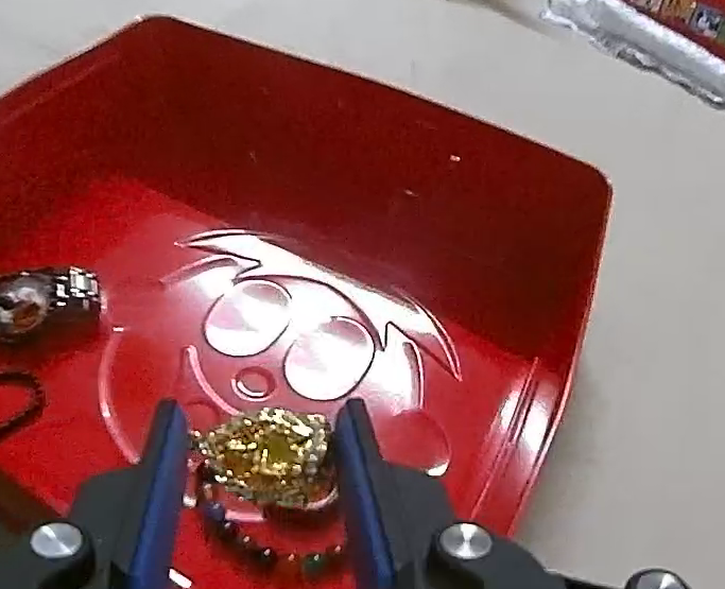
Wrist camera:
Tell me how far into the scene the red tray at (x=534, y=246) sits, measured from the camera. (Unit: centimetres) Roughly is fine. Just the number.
29
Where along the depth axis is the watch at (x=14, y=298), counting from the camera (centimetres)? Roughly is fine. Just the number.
24
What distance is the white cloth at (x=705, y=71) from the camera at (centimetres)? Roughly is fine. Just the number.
53
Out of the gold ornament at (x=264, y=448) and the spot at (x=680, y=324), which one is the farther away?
spot at (x=680, y=324)
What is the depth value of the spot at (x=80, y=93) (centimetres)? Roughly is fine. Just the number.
29
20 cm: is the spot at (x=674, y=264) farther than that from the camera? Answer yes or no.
yes
